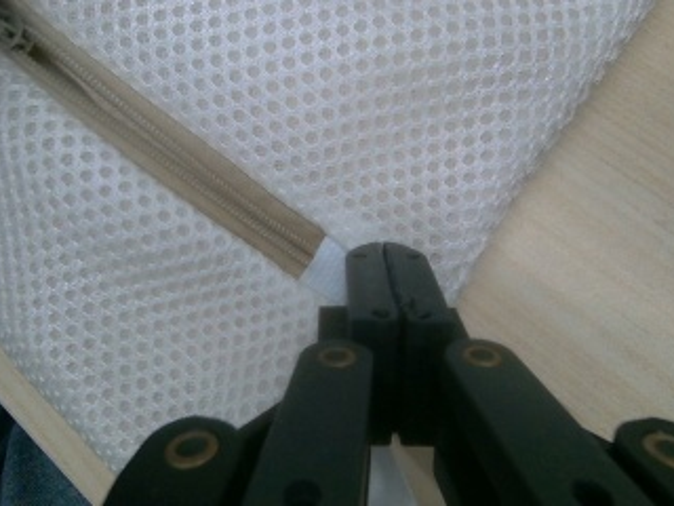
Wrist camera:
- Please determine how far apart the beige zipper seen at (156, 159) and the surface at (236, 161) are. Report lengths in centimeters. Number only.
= 2
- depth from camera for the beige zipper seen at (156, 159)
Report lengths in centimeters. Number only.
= 12
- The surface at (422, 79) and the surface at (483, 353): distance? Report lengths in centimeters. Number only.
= 7
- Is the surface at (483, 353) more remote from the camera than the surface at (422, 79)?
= No
